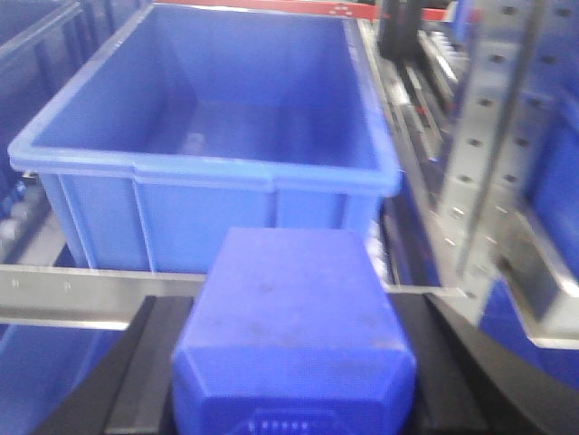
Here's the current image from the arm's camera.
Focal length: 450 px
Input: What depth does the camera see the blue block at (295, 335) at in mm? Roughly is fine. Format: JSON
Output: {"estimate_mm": 75}
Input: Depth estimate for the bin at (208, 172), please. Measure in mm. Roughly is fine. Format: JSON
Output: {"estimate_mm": 405}
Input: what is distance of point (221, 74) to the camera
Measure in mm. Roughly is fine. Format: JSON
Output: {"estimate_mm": 847}
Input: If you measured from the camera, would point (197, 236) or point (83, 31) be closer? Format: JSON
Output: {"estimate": "point (197, 236)"}
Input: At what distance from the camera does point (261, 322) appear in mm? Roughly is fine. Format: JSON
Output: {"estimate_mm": 78}
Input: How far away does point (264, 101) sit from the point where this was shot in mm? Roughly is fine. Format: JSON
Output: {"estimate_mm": 877}
